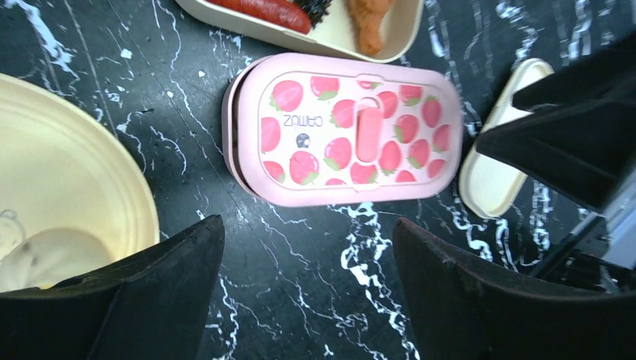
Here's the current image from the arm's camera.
- how much further forward from the fingertips to the yellow plate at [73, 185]
[m] Number only.
= 0.051
- Left or right of the gripper: the pink lid?
= right
- Which way is the yellow plate, left or right of the gripper jaws?
= left
